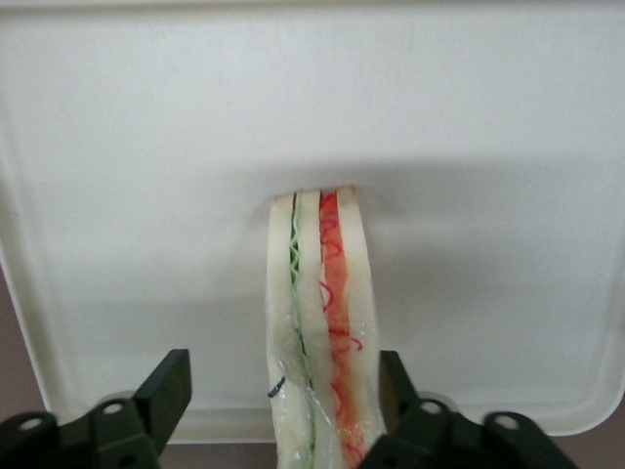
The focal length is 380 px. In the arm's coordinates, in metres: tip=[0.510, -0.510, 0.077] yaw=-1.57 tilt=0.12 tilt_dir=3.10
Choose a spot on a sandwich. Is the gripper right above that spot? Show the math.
Sandwich: at (322, 294)
Going straight down, the gripper lands at: (288, 346)
Offset right in the picture ~ 0.016 m
Offset up in the picture ~ 0.021 m
Picture right, in the arm's axes = (cos(yaw), sin(yaw)) = (cos(-1.57), sin(-1.57)) = (0.001, -1.000)
Picture up, in the arm's axes = (-sin(yaw), cos(yaw)) = (1.000, 0.001)
Move = offset right * picture right + offset up * picture up = 0.016 * (0.001, -1.000) + 0.021 * (1.000, 0.001) = (0.021, -0.016) m
Target = tip + move = (0.510, -0.510) + (0.021, -0.016) = (0.531, -0.526) m
Length of the move = sqrt(0.021**2 + (-0.016)**2) = 0.026 m
Lined up (within 0.02 m)? 0.026 >= 0.02, so no
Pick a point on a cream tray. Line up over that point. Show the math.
Cream tray: at (147, 147)
Going straight down, the gripper lands at: (288, 346)
Offset right in the picture ~ -0.078 m
Offset up in the picture ~ 0.087 m
Picture right, in the arm's axes = (cos(yaw), sin(yaw)) = (cos(-1.57), sin(-1.57)) = (0.001, -1.000)
Picture up, in the arm's axes = (-sin(yaw), cos(yaw)) = (1.000, 0.001)
Move = offset right * picture right + offset up * picture up = -0.078 * (0.001, -1.000) + 0.087 * (1.000, 0.001) = (0.087, 0.078) m
Target = tip + move = (0.510, -0.510) + (0.087, 0.078) = (0.597, -0.432) m
Length of the move = sqrt(0.087**2 + 0.078**2) = 0.117 m
Lined up before moving (within 0.02 m)? 0.117 >= 0.02, so no
